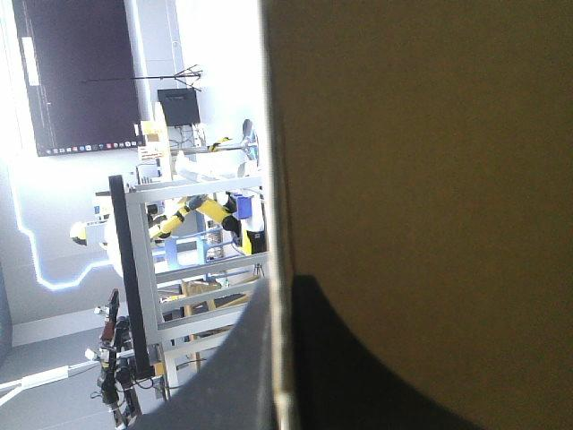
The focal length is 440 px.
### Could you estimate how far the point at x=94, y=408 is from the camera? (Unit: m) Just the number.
3.733

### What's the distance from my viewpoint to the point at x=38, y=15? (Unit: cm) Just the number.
528.7

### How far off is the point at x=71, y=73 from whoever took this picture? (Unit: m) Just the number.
5.337

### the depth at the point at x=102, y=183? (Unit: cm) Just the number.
534.7

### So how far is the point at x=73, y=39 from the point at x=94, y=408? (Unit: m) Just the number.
4.074

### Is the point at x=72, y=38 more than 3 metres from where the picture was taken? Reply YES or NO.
YES

